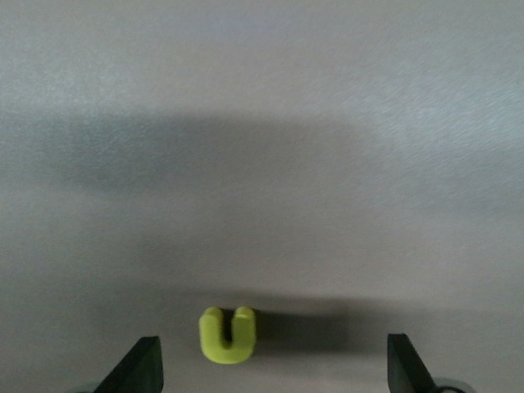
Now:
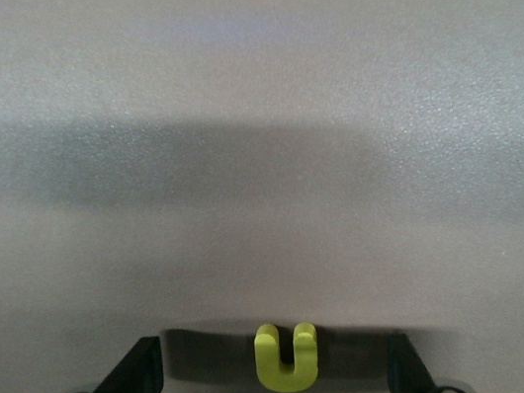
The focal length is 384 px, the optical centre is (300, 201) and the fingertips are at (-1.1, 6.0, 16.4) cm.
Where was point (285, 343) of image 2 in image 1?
[228, 323]
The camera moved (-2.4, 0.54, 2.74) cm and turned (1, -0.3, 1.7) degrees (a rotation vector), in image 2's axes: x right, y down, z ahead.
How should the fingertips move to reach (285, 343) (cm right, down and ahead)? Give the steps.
In image 1: (228, 323)
Lens distortion: small
Without the rotation = (228, 323) rotated by (-1, 0.3, -1.7) degrees = (233, 332)
Parallax in x = 233 − 285 = -52 px
Pixels from centre = 233 − 300 = -67 px
Depth = (focal length × move right − pixels from centre × move ahead) ÷ parallax = (384 × (-2.4) − (-67) × 2.74) ÷ (-52) = (-921.6 − (-183.58)) ÷ (-52) = -738.02 ÷ (-52) = 14.2 cm
Right of the camera = (x − centre x) × depth ÷ focal length = (285 − 300) × 14.2 ÷ 384 = -0.6 cm
Down from the camera = (y − centre y) × depth ÷ focal length = (343 − 201) × 14.2 ÷ 384 = 5.3 cm
From the fingertips = (right, down, depth) − fingertips = (-0.6, 5.3, 14.2) − (-1.1, 6.0, 16.4) = (0.5, -0.7, -2.2) cm
Between the fingers? yes
